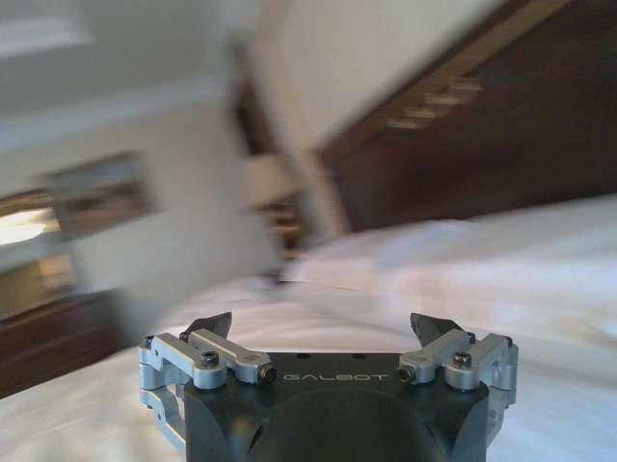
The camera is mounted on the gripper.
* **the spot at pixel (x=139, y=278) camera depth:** 3.33 m
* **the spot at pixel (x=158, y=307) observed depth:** 3.39 m
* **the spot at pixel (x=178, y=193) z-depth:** 3.49 m
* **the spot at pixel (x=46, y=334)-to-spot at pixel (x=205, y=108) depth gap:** 0.82 m
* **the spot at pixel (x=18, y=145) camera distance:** 3.10 m
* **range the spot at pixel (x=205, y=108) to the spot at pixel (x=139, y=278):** 1.70 m
